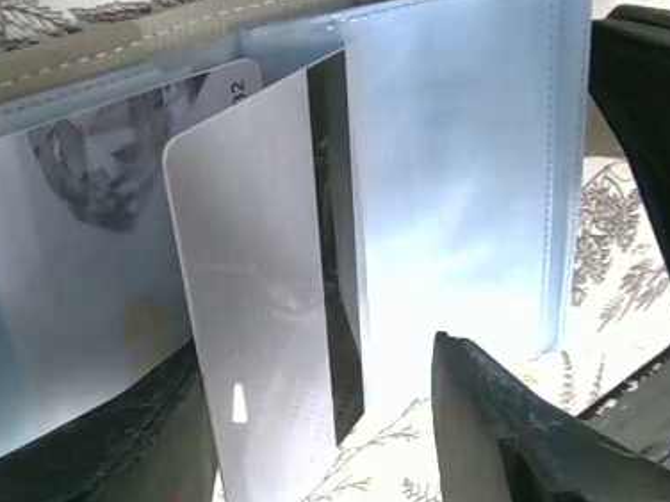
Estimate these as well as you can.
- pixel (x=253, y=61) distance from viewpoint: 13.8 cm.
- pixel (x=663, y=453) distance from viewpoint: 34.0 cm.
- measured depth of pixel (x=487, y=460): 9.4 cm.
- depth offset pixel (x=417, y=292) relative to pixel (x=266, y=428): 2.4 cm.
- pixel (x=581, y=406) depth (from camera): 27.9 cm.
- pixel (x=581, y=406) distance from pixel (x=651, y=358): 4.5 cm.
